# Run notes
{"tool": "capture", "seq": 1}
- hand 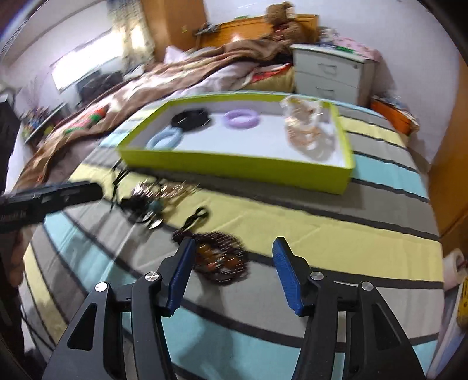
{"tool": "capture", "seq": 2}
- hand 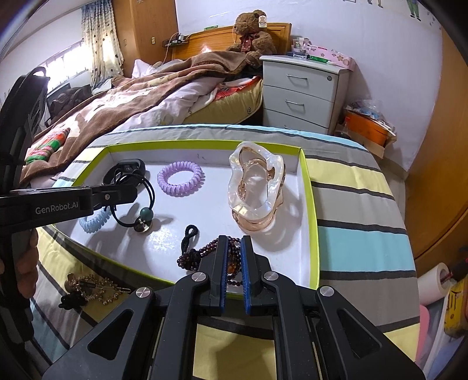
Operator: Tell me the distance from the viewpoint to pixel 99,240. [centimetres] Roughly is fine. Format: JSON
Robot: {"answer_cm": 15}
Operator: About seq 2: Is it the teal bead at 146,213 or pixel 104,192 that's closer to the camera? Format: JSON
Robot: {"answer": "pixel 104,192"}
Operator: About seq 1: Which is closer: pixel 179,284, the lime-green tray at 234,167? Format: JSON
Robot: {"answer": "pixel 179,284"}
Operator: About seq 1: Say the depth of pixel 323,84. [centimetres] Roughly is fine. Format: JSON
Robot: {"answer_cm": 70}
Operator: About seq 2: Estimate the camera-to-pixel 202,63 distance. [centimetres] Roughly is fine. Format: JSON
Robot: {"answer_cm": 82}
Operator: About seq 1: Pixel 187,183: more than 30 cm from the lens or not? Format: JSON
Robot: {"answer": false}
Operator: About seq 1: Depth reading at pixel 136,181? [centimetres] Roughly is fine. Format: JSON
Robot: {"answer_cm": 20}
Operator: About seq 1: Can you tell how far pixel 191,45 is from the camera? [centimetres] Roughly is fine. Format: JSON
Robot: {"answer_cm": 149}
